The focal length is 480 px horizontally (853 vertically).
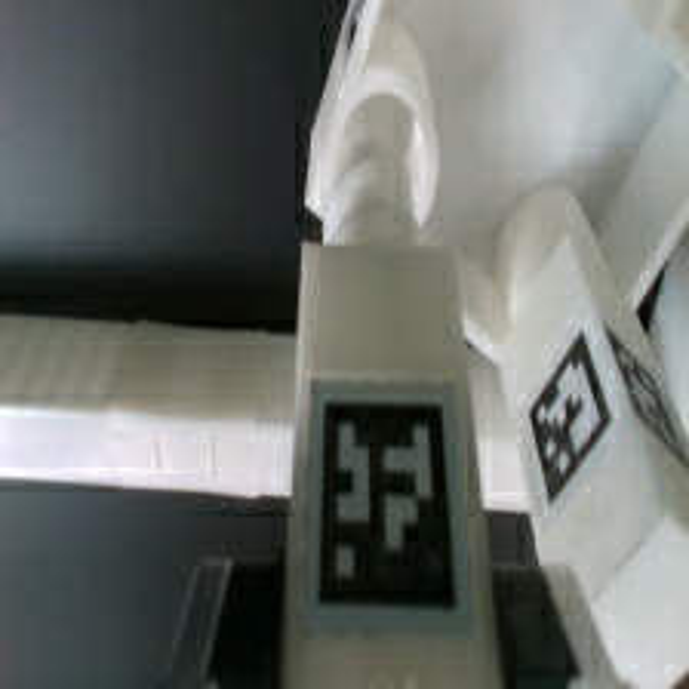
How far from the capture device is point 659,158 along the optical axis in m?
0.156

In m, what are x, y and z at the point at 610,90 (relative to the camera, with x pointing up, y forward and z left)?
(0.045, 0.157, -0.084)

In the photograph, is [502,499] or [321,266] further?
[502,499]

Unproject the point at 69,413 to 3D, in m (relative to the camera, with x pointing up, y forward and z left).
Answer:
(-0.015, 0.170, 0.097)

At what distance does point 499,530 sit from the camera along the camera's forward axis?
0.232 meters

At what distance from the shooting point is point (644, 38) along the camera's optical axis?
15.2 centimetres

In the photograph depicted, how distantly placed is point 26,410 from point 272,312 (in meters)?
0.087

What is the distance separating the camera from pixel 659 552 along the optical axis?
10.1 cm

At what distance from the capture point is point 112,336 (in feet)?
0.618

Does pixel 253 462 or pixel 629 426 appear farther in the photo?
pixel 253 462

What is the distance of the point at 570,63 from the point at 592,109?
0.041 feet

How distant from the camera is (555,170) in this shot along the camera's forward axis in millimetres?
167

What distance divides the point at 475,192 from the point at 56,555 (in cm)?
22.1

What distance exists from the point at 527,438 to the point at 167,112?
0.423 feet

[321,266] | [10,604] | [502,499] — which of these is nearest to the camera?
[321,266]

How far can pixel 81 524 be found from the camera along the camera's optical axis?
0.234 metres

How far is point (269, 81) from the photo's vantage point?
0.524 ft

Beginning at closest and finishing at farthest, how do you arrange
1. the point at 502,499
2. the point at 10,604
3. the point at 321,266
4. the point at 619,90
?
1. the point at 321,266
2. the point at 619,90
3. the point at 502,499
4. the point at 10,604

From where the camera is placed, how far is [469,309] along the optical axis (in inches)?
6.40

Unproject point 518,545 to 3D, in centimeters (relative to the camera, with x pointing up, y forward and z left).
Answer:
(-5.6, 23.6, -8.2)

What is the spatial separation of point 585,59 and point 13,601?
0.299 m

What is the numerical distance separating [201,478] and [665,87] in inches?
6.89

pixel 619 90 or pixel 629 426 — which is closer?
pixel 629 426
